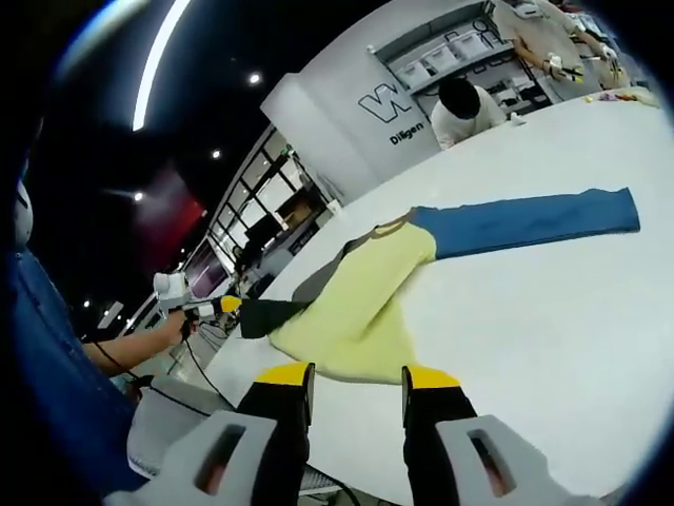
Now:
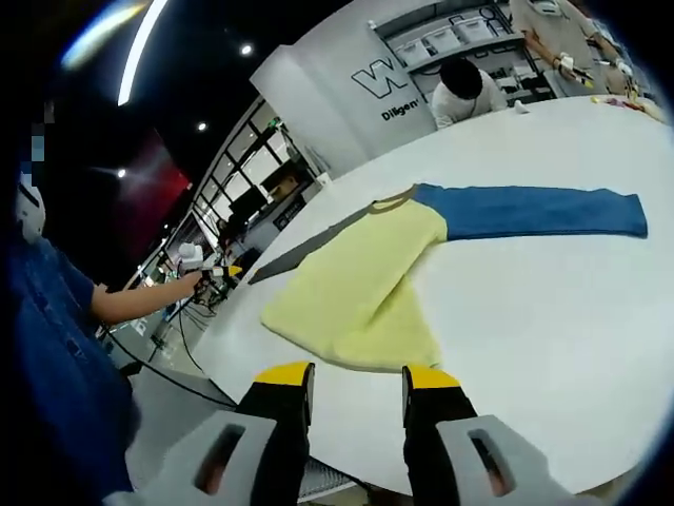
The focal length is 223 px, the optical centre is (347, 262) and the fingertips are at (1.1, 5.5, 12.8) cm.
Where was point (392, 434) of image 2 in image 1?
[383, 440]
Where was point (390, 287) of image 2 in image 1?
[380, 304]
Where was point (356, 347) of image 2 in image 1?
[348, 361]
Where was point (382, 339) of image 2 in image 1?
[371, 354]
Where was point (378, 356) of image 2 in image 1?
[368, 369]
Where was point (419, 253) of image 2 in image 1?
[409, 273]
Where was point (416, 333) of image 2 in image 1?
[401, 348]
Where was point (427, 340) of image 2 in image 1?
[411, 355]
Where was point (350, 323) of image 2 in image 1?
[343, 338]
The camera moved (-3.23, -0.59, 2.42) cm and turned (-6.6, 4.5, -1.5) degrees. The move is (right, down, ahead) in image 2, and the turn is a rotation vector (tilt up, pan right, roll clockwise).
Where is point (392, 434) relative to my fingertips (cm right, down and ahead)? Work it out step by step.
In image 1: (383, 440)
Lens distortion: too large to triangulate
Depth by eye ≈ 14.1 cm
Right of the camera ≈ 3.7 cm
Down from the camera ≈ 14.3 cm
From the fingertips = (right, down, depth) - fingertips = (3.7, 14.3, 14.1) - (1.1, 5.5, 12.8) = (2.6, 8.8, 1.3) cm
Between the fingers? no
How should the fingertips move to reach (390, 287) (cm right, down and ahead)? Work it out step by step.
In image 1: (380, 304)
Lens distortion: small
Corrected for the turn = (380, 304) rotated by (6.6, -4.5, 1.5) degrees = (361, 278)
Disparity in x = 361 - 390 = -29 px
Pixels from centre = 361 - 347 = 14 px
Depth = (focal length * move right - pixels from centre * move ahead) / disparity = (223 * (-3.23) - 14 * 2.42) / (-29) = (-720.29 - 33.88) / (-29) = -754.17 / (-29) = 26.0 cm
Right of the camera = (x - centre x) * depth / focal length = (390 - 347) * 26.0 / 223 = 5.0 cm
Down from the camera = (y - centre y) * depth / focal length = (287 - 262) * 26.0 / 223 = 2.9 cm
From the fingertips = (right, down, depth) - fingertips = (5.0, 2.9, 26.0) - (1.1, 5.5, 12.8) = (3.9, -2.6, 13.2) cm
Between the fingers? no
